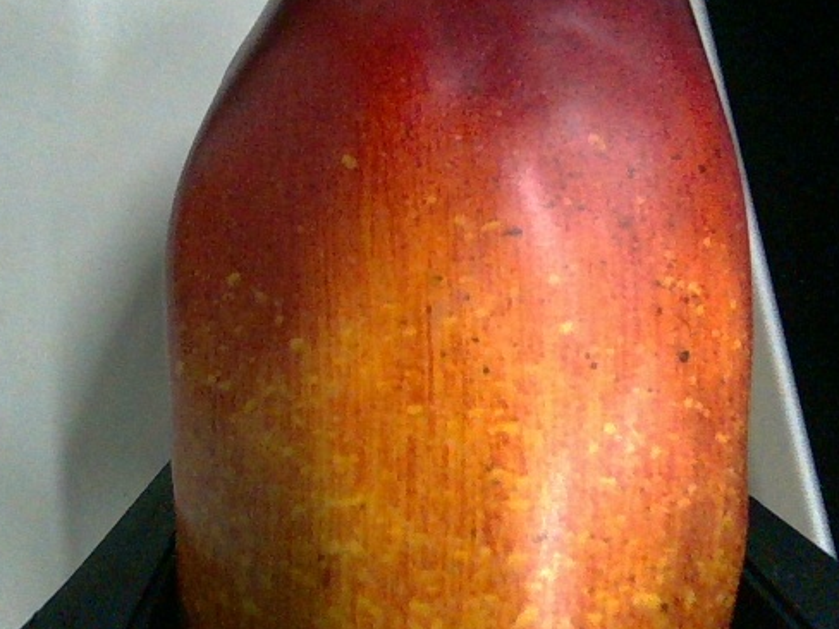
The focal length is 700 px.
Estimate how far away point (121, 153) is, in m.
0.144
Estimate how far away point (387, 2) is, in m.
0.064
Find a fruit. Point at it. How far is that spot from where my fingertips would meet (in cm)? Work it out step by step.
Where the fingertips would meet: pixel (408, 424), depth ≈ 10.0 cm
Fruit: pixel (459, 299), depth ≈ 5.6 cm
Ahead = object depth - fingertip depth = 5.6 - 10.0 = -4.4 cm
Right of the fingertips ≈ 0.0 cm
Down from the fingertips ≈ -2.0 cm
Straight-line distance = sqrt(ahead^2 + right^2 + down^2) = sqrt((-4.4)^2 + 0.0^2 + (-2.0)^2) = 4.8 cm
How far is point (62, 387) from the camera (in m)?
0.133
